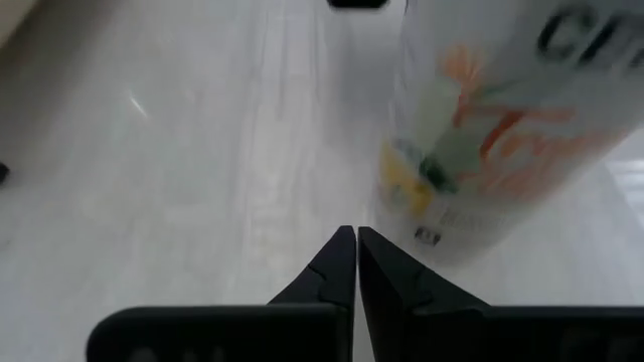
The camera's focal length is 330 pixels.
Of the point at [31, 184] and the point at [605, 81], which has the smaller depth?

the point at [605, 81]

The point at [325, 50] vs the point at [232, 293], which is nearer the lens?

the point at [232, 293]

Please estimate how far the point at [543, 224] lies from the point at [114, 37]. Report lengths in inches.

roughly 10.9 in

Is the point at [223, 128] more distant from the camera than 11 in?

no

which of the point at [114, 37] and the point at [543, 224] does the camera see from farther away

the point at [114, 37]

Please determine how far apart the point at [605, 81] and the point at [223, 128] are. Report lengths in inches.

roughly 6.2 in

